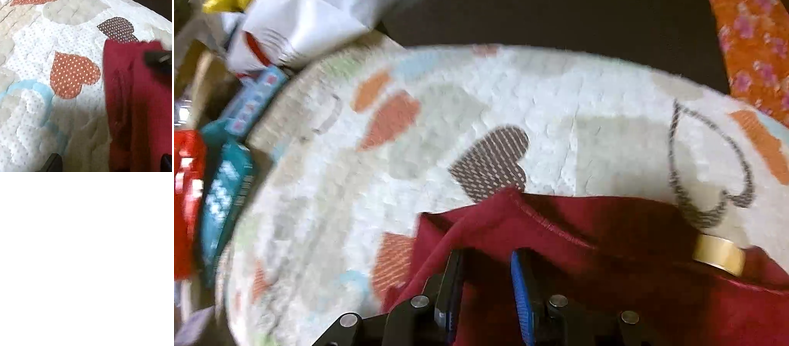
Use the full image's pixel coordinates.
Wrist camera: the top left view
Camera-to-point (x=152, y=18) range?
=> 305 mm
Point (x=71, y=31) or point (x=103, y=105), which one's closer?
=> Point (x=103, y=105)
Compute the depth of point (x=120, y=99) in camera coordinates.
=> 155 mm
